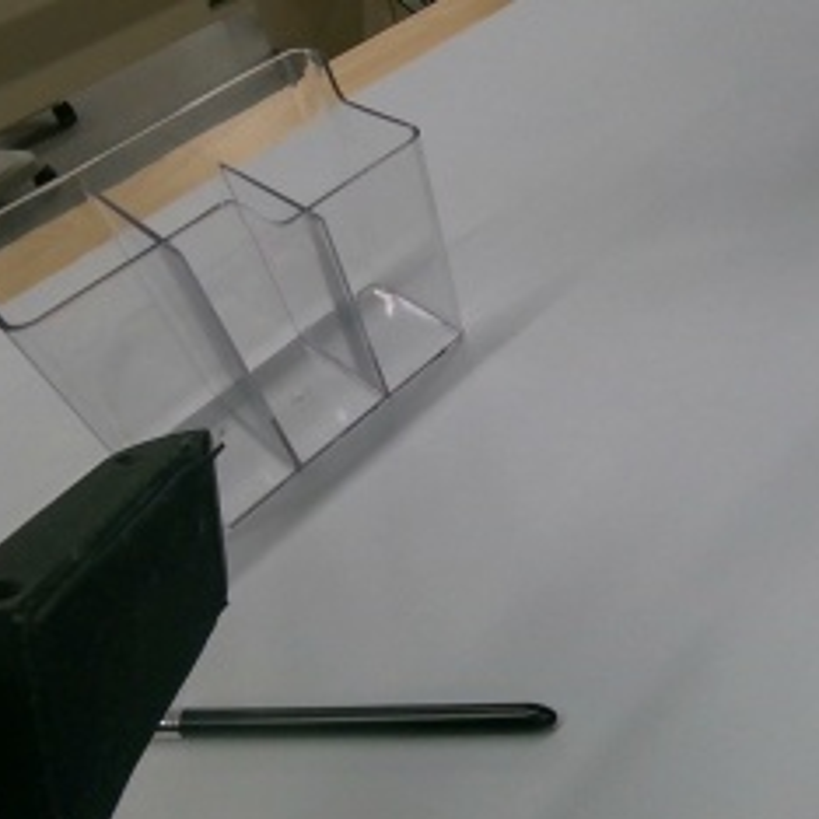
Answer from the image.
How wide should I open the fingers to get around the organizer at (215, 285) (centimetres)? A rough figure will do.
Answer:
roughly 13 centimetres
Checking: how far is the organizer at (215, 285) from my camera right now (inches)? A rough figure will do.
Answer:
roughly 8 inches
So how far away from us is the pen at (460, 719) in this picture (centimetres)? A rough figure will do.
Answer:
roughly 20 centimetres
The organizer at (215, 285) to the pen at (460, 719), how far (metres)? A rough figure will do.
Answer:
roughly 0.13 metres
